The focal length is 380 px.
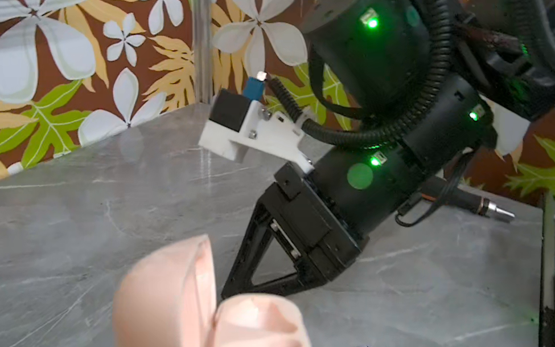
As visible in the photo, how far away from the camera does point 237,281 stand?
0.270 m

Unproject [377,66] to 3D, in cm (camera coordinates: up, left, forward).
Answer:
(5.2, -5.1, 20.1)

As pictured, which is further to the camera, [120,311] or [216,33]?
[216,33]

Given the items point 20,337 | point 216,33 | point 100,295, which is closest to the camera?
point 20,337

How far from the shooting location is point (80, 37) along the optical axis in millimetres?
658

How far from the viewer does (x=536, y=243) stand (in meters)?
0.540

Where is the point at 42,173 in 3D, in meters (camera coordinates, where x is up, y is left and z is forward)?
(0.000, 0.381, 0.598)

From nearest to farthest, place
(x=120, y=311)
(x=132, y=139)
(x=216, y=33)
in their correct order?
(x=120, y=311), (x=132, y=139), (x=216, y=33)

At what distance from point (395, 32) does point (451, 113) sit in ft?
0.193

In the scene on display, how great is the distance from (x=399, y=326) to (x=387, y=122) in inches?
10.18

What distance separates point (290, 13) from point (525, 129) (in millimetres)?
462

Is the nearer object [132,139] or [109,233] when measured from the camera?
[109,233]

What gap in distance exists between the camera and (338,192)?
0.782ft

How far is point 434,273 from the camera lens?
0.474 m

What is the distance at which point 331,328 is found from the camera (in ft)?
1.296

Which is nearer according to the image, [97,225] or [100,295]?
[100,295]

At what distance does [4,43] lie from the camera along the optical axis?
556mm

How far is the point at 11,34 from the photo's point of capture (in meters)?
0.561

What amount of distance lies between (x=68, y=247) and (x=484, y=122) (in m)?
0.455

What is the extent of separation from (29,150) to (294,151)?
1.876ft

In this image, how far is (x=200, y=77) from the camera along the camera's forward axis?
94.3 cm

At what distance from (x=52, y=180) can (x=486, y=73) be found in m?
0.597

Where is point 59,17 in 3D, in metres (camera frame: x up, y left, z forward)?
(0.246, 0.368, 0.616)
